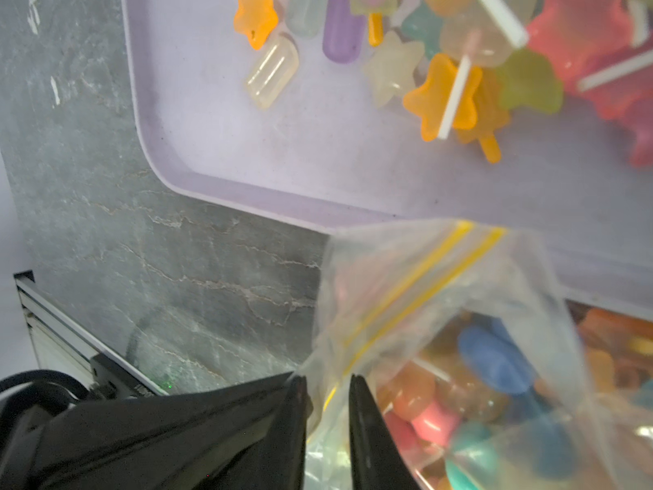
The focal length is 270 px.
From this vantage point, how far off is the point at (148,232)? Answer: Estimated at 19.7 cm.
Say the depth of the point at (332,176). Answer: The depth is 11.7 cm.
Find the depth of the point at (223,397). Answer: Somewhere near 10.0 cm.
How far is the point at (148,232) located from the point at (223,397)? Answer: Roughly 14.6 cm.
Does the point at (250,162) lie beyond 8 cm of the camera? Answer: yes
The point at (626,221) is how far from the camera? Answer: I'd estimate 7.9 cm.
